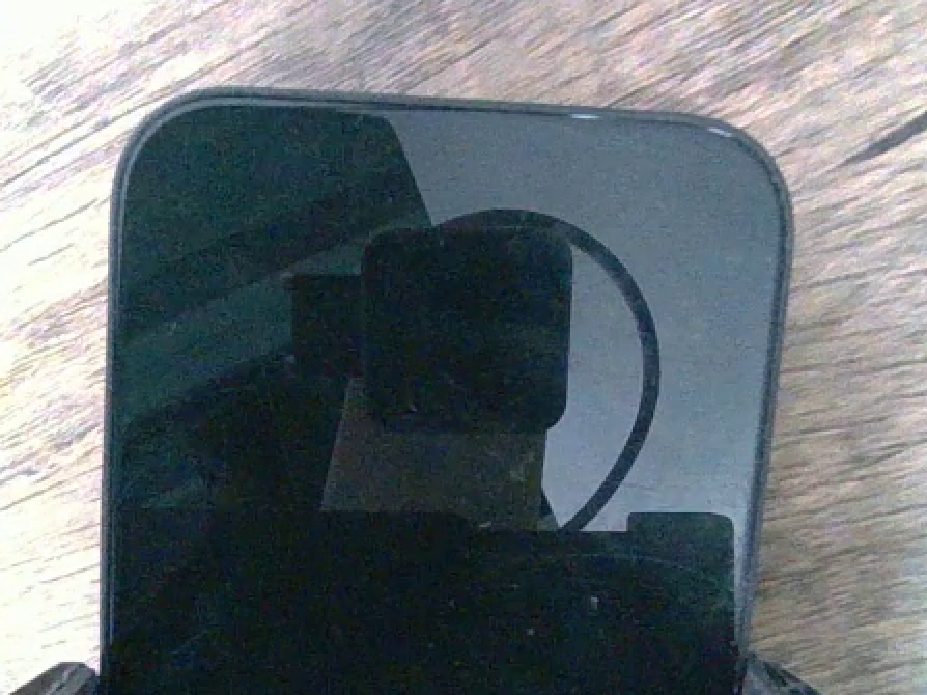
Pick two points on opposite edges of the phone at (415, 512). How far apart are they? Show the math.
Actual size ≈ 7.0 cm
Edge pixels: (105, 502), (758, 524)
Size in pixels = √((758 − 105)² + (524 − 502)²) = 653 px
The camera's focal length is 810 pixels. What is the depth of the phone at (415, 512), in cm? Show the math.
Distance from the camera = focal length × actual size ÷ size in pixels = 810 × 7.0 ÷ 653 = 8.7 cm
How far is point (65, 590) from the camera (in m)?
0.13
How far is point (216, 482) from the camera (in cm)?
8.7
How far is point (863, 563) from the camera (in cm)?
9.0
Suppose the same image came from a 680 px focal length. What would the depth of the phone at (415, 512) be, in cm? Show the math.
Distance from the camera = focal length × actual size ÷ size in pixels = 680 × 7.0 ÷ 653 = 7.3 cm
